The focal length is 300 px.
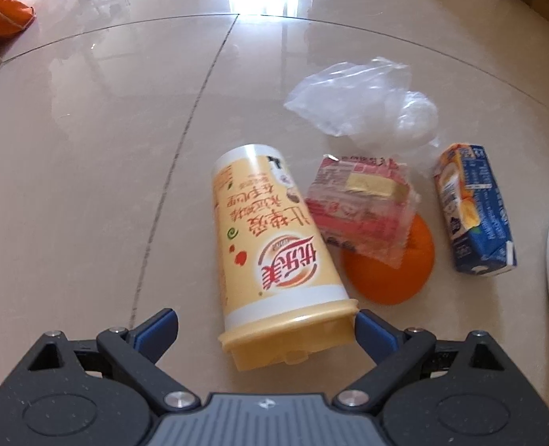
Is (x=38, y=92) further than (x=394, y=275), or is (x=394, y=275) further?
(x=38, y=92)

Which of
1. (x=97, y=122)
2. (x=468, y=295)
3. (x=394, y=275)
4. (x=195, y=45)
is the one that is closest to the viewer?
(x=394, y=275)

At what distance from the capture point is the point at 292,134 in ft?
0.869

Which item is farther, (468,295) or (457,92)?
(457,92)

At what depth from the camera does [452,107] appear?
11.50 inches

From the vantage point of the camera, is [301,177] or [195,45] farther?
[195,45]

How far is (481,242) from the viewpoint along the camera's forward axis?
18.8 cm

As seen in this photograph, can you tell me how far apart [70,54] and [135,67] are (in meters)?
0.182

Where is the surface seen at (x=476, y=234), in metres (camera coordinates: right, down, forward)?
(0.159, 0.006, 0.192)

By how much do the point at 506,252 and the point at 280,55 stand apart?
0.310 m

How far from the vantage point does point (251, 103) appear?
0.917ft

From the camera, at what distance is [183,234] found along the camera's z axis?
228mm

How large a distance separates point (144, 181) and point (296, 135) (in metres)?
0.144

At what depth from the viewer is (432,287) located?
0.702 ft

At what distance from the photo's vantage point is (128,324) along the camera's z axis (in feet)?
0.655

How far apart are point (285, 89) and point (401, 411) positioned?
0.980ft

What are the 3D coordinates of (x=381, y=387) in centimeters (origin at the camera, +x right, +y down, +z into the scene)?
(2.7, 4.1, 6.3)

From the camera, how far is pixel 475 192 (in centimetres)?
20.7

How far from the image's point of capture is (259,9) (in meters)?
0.359

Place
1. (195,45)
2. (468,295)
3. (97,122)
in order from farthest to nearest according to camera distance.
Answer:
(195,45) → (97,122) → (468,295)

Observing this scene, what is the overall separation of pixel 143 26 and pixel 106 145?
24.5cm

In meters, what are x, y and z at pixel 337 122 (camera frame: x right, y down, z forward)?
(0.046, -0.074, 0.205)

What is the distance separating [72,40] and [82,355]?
1.830 ft
